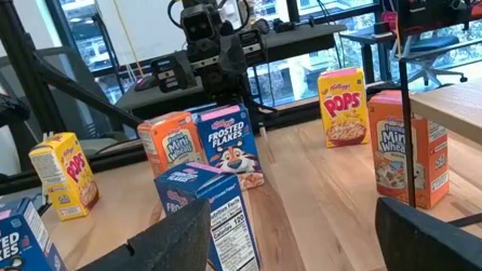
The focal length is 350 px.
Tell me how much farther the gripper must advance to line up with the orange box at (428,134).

roughly 24.5 cm

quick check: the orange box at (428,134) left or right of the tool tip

right

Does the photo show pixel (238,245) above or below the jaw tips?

below

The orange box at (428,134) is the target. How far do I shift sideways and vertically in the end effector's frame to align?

15.6 cm to the right and 5.3 cm down

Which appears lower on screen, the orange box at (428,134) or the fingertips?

the fingertips

